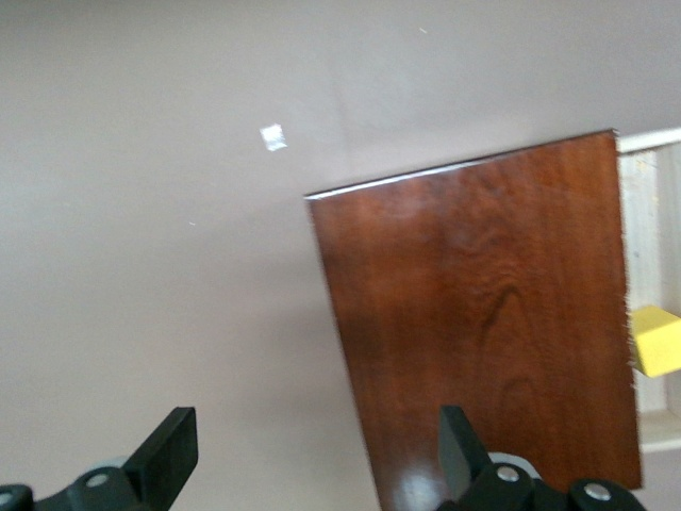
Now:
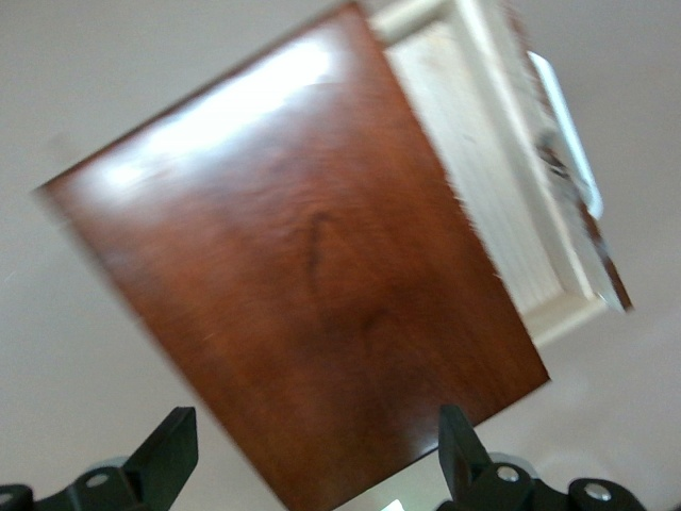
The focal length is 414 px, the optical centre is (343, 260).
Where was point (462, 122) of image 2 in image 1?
[635, 238]
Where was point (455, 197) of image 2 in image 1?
[627, 313]
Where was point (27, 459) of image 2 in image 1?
[144, 370]
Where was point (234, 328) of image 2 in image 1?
[405, 350]
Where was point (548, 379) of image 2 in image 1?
[640, 486]
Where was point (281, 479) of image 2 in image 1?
[386, 479]
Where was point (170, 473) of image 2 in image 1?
on the gripper
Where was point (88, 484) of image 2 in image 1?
on the gripper
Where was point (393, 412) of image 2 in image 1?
hidden
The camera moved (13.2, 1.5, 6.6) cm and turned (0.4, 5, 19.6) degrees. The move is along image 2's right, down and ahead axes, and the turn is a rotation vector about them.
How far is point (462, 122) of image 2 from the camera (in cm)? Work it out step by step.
Match in image 1: (635, 238)
Lens distortion: small
Corrected for the turn = (635, 238) rotated by (-0.4, -5, -19.6) degrees = (562, 156)
Shift in x = 562 - 462 = 100 px
Pixels from centre = 562 - 343 = 219 px
Depth = (focal length × move right - pixels from centre × move ahead) / shift = (414 × 13.2 - 219 × 6.6) / 100 = (5464.8 - 1445.4) / 100 = 4019.4 / 100 = 40.2 cm
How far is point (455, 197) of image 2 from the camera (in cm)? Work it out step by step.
Match in image 1: (627, 313)
Lens distortion: small
Corrected for the turn = (627, 313) rotated by (-0.4, -5, -19.6) degrees = (579, 226)
Shift in x = 579 - 455 = 124 px
Pixels from centre = 579 - 343 = 236 px
Depth = (focal length × move right - pixels from centre × move ahead) / shift = (414 × 13.2 - 236 × 6.6) / 124 = (5464.8 - 1557.6) / 124 = 3907.2 / 124 = 31.5 cm
